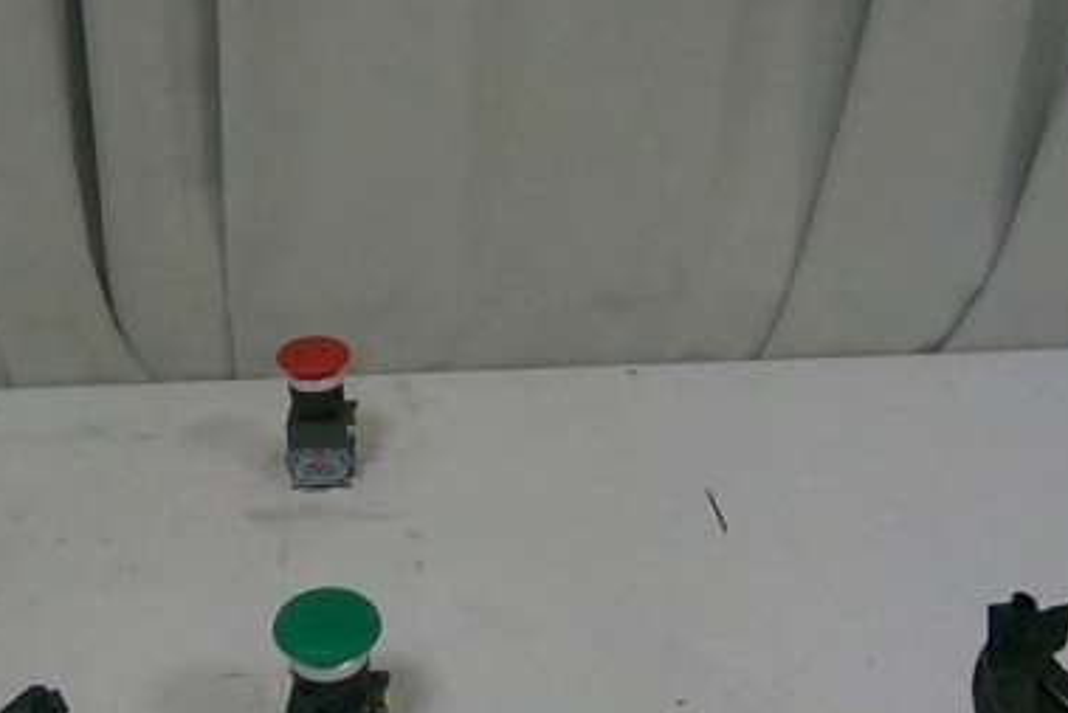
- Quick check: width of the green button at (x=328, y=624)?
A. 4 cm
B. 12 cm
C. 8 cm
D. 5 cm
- A
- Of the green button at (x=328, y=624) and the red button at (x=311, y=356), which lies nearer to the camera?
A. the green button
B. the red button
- A
